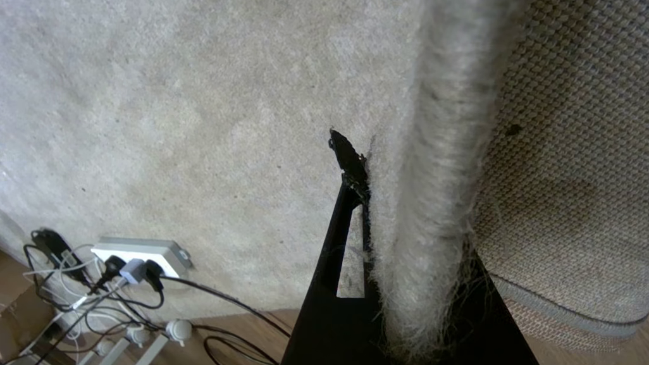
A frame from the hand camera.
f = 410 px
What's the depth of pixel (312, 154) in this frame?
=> 44.7cm.
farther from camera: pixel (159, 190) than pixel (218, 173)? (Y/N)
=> Y.
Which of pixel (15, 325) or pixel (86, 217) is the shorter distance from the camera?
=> Pixel (86, 217).
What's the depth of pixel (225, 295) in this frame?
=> 77.2cm.
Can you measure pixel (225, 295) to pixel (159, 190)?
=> 24.6cm.
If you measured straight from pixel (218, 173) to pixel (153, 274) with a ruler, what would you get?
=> 29.8cm.
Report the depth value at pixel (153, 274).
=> 73.0cm.
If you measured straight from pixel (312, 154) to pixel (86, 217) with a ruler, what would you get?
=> 58.2cm.
